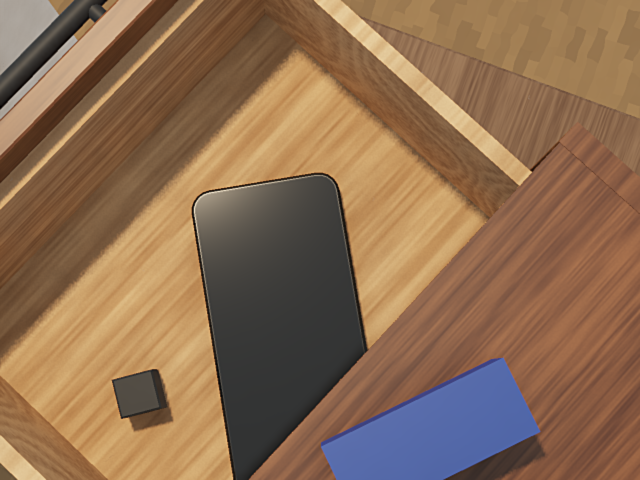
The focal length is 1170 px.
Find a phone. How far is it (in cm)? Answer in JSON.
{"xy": [276, 305], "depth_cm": 58.5}
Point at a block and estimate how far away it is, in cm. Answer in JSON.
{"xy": [436, 429], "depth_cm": 42.7}
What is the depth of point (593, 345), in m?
0.46
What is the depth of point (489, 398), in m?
0.43
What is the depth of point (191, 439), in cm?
58.6
